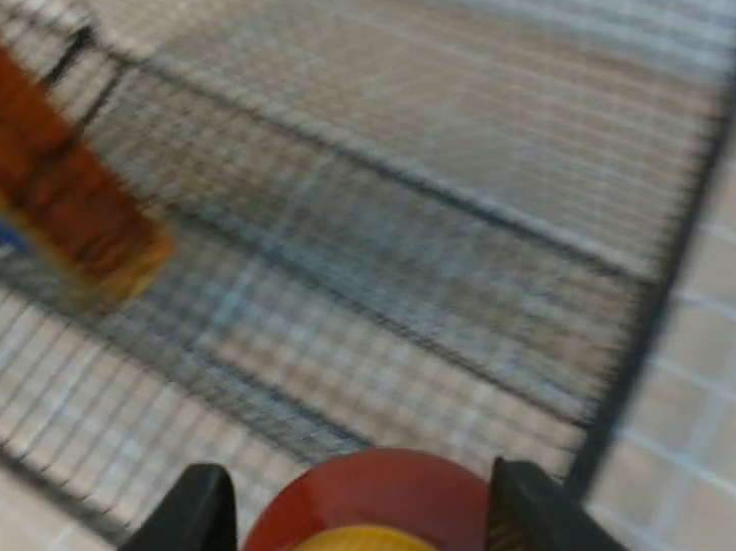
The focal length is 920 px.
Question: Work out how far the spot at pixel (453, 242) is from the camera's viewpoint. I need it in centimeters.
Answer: 51.4 centimeters.

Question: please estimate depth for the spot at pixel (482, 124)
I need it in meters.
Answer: 0.540 meters.

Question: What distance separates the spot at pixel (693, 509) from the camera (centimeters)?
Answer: 44.4 centimeters.

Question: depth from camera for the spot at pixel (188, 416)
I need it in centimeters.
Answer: 48.6 centimeters.

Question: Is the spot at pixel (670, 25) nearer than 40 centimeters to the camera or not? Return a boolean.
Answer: False

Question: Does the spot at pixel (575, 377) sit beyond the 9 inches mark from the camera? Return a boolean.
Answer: True

